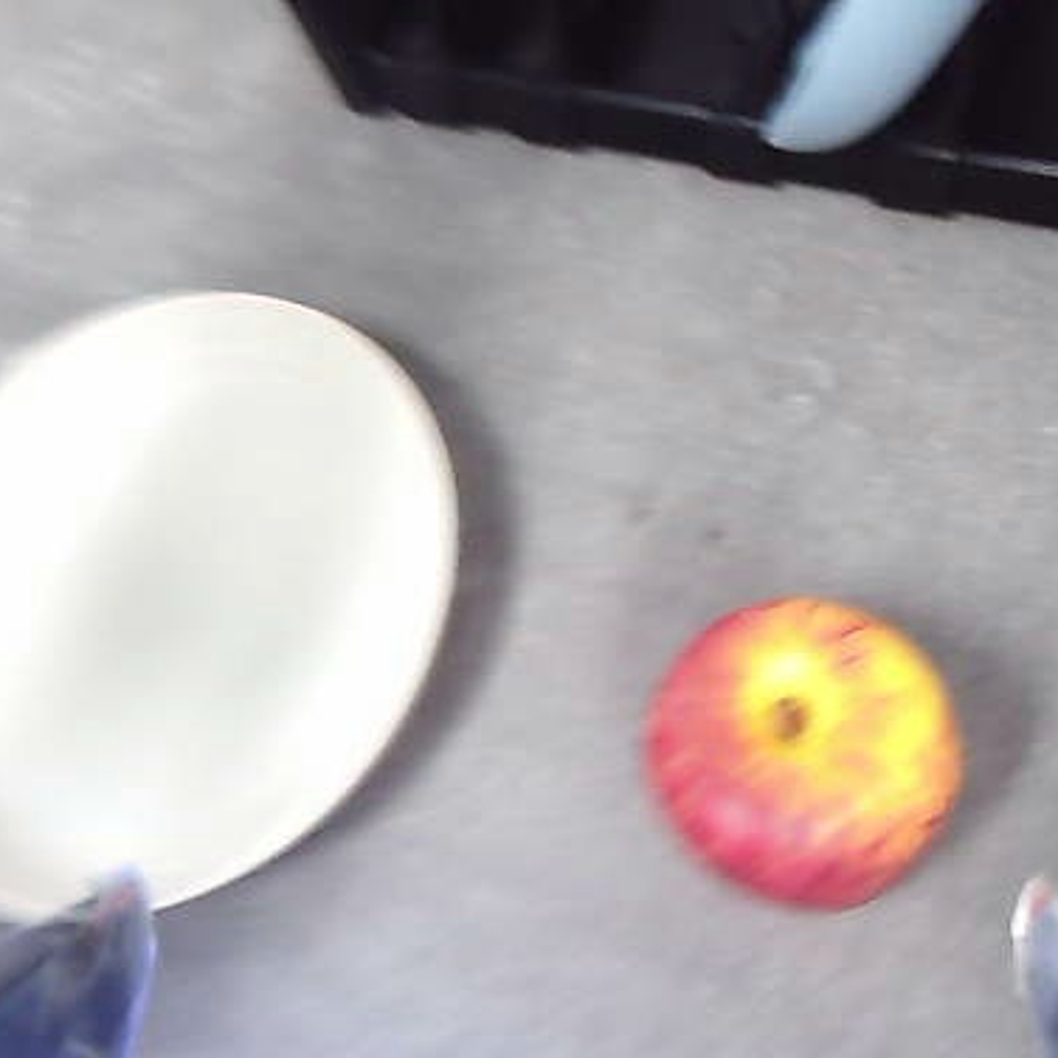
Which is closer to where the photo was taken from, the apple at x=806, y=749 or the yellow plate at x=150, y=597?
The apple.
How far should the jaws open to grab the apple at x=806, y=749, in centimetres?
About 7.0 cm.
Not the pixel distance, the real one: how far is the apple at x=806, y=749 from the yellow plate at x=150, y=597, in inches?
About 9.2 in.
